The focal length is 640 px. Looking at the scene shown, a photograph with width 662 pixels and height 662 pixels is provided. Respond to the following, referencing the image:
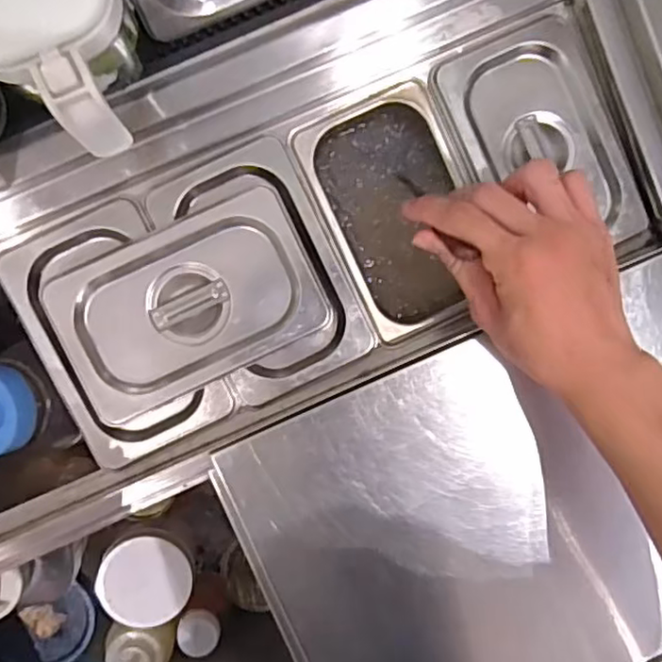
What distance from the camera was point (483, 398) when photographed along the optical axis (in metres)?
0.43

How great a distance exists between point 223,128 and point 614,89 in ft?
0.91

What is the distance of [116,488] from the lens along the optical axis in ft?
1.52

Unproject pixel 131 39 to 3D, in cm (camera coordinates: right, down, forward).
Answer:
(-11.3, -16.6, 36.6)

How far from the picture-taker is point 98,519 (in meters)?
0.47

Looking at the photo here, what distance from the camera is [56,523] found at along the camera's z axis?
46.5cm

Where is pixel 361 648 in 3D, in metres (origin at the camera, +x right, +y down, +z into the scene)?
(0.021, 0.221, 0.449)

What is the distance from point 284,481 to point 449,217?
205mm

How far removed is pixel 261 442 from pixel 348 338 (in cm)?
9.5

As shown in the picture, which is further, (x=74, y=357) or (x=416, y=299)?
(x=416, y=299)

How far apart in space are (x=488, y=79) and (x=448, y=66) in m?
0.03

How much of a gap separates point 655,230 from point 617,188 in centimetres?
4.4

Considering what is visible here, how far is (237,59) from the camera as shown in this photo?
1.383ft

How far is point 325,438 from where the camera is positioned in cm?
43.5

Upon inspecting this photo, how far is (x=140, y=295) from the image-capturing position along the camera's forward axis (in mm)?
440

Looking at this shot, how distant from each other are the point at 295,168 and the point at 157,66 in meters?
0.11

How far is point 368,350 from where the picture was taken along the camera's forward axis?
0.46 meters

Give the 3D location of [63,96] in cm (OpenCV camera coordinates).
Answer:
(-12.9, -11.3, 31.0)

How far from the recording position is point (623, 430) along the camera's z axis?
0.36 m
